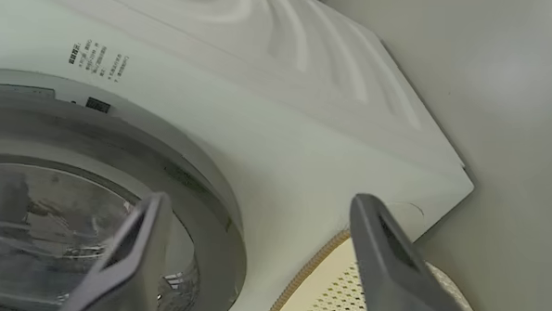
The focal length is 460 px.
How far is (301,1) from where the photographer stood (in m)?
0.713

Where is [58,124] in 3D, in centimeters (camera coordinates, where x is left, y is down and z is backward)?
(17.7, -2.4, -35.7)

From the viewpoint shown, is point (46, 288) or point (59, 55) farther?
point (46, 288)

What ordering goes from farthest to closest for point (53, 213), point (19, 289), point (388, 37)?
1. point (388, 37)
2. point (19, 289)
3. point (53, 213)

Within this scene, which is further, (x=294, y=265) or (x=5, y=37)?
(x=294, y=265)

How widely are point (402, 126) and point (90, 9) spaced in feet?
1.163

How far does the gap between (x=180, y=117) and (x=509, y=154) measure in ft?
1.277

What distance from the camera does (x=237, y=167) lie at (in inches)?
18.84

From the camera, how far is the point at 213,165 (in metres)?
0.448

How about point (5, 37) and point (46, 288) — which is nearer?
point (5, 37)

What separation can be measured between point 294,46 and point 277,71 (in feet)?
0.306

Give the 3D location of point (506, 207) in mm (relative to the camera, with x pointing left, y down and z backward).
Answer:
(-259, 59, -542)

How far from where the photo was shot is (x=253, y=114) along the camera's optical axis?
1.422ft

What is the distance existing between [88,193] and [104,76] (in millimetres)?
138

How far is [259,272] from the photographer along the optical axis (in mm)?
606

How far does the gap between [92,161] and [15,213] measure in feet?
0.502

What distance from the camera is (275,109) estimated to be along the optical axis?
1.418 feet

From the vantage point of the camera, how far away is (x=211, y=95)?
1.350 feet

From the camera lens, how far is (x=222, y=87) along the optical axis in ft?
1.341

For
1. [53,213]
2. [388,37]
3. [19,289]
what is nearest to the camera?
[53,213]

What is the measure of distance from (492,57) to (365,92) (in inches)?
7.93

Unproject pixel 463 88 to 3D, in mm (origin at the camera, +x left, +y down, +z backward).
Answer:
(-258, -93, -652)

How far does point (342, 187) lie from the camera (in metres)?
0.523
